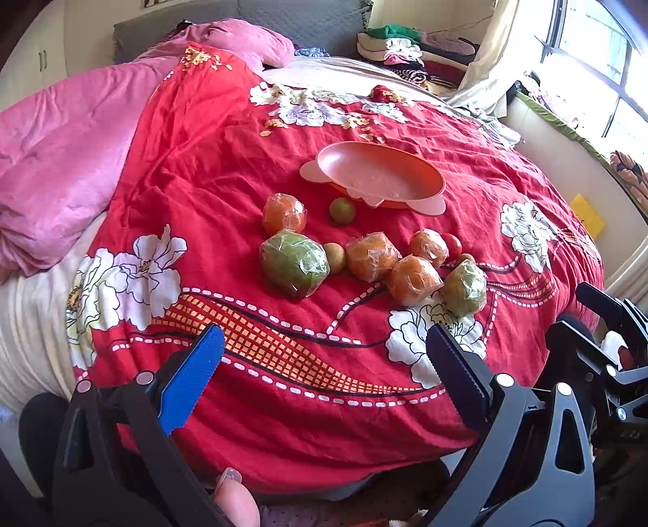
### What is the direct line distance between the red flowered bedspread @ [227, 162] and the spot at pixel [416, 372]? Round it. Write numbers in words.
thirty-one centimetres

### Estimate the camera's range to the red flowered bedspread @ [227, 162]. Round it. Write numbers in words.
twenty-nine centimetres

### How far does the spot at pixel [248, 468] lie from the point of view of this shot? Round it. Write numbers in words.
twelve centimetres

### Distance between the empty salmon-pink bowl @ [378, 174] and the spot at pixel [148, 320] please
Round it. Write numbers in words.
thirty centimetres

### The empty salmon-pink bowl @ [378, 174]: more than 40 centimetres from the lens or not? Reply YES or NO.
NO

